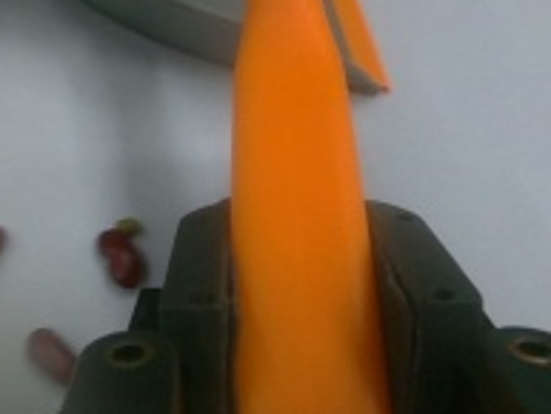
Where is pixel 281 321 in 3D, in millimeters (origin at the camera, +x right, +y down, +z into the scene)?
(1, 15, 81)

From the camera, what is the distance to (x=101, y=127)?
0.579ft

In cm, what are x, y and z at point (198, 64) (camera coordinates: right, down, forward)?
(-2.5, -4.6, 20.1)

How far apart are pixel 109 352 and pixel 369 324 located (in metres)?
0.035

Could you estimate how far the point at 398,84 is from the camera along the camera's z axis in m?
0.227

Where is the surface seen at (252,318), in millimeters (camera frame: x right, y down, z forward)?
(-3, 15, 83)

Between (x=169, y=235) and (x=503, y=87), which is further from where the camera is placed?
(x=503, y=87)

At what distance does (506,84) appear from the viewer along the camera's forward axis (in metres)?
0.246

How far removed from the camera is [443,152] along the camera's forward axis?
0.702 feet

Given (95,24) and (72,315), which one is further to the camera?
(95,24)

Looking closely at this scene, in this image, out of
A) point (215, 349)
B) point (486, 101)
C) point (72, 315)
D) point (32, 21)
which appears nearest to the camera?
point (215, 349)

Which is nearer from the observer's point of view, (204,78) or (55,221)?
(55,221)

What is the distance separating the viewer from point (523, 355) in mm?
70

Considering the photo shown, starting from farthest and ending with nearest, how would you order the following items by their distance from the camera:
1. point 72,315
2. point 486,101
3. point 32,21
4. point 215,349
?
point 486,101, point 32,21, point 72,315, point 215,349

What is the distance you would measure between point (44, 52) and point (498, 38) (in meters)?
0.180

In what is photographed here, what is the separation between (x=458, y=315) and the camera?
74 mm

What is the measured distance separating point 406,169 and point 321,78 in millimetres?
115

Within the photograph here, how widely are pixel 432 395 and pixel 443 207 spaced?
130 millimetres

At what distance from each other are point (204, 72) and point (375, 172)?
0.208 feet

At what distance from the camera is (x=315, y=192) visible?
0.288 feet

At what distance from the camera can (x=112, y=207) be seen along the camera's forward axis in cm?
16.3

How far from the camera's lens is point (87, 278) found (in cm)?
15.0
